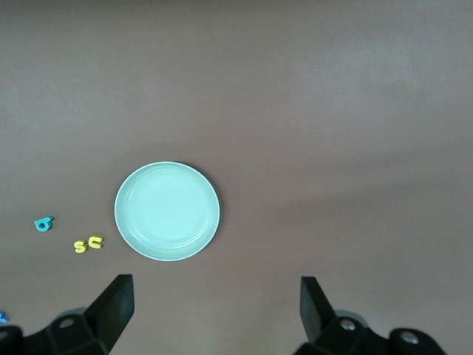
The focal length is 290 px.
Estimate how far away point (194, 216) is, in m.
0.573
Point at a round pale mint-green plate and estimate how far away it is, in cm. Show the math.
Pixel: (166, 203)
Endpoints: (114, 211), (219, 211)
Size in pixels = 219 − 114 = 105 px
Actual size ≈ 19.7 cm
Distance = focal length × actual size / size in pixels = 290 × 19.7 / 105 = 54.4 cm
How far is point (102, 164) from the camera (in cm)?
54.5
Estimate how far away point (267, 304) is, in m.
0.625
